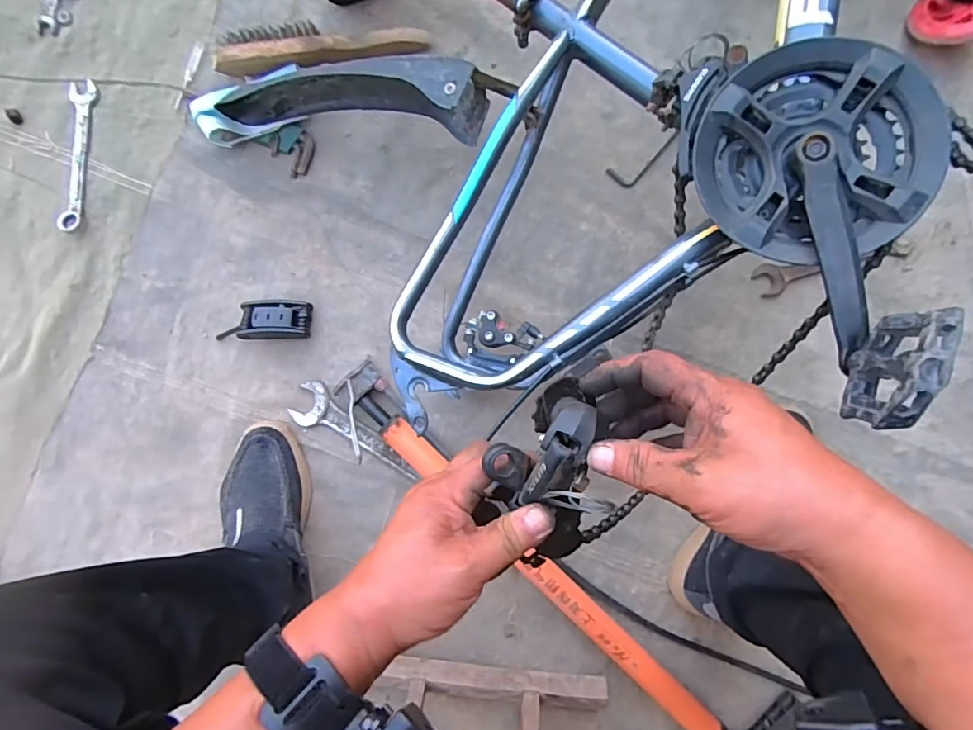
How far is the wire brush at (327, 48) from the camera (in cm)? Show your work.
Opposite edges: (214, 62), (425, 30)
Actual size across the line of sight ≈ 25.8 cm
Size in pixels = √((425 - 214)² + (62 - 30)²) = 213 px
Focal length ≈ 510 px
Depth = focal length · actual size / size in pixels = 510 · 25.8 / 213 = 61.8 cm
